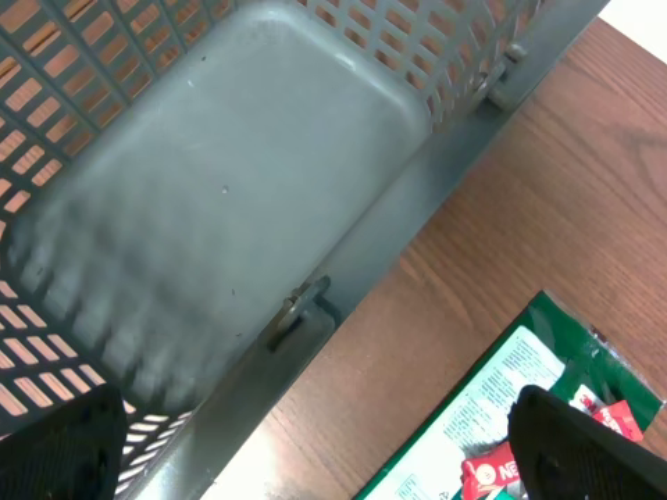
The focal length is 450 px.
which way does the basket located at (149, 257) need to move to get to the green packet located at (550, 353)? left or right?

right

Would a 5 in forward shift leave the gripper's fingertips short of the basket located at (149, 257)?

yes

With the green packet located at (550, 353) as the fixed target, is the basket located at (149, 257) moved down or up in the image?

down

